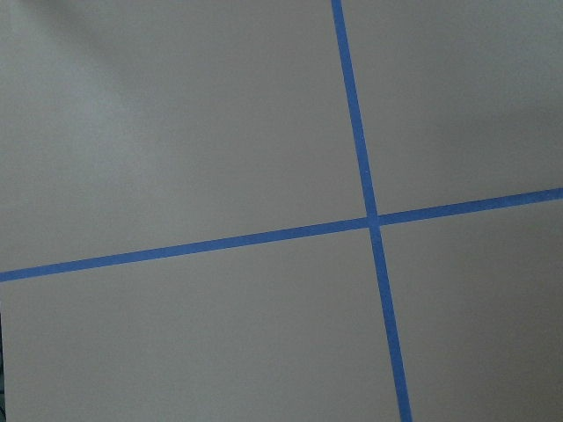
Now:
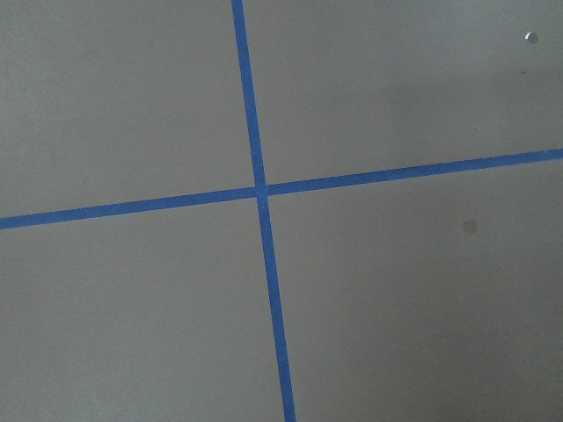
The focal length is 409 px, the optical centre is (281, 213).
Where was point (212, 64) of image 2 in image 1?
[323, 106]
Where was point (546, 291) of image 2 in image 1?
out of view
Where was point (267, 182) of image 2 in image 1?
[379, 212]
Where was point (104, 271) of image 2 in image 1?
[228, 298]
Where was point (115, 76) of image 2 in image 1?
[237, 122]
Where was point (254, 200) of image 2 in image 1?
[367, 230]
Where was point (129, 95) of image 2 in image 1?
[250, 138]
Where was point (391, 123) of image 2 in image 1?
[503, 150]
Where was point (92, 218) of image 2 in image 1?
[218, 249]
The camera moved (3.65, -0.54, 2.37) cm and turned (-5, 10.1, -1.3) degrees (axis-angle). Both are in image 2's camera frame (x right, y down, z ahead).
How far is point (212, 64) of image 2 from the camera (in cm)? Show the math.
Same point in image 1: (323, 106)
Lens distortion: small
Corrected for the turn = (323, 106) rotated by (5, -10.1, 1.3) degrees = (254, 67)
Disparity in x = 254 - 212 = 42 px
Pixels from centre = 254 - 281 = -27 px
Depth = (focal length · move right - pixels from centre · move ahead) / disparity = (409 · 3.65 - (-27) · 2.37) / 42 = (1492.85 - (-63.99)) / 42 = 1556.84 / 42 = 37.1 cm
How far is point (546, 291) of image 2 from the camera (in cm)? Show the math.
Same point in image 1: out of view, so can't triangulate
Estimated depth ≈ 38.1 cm
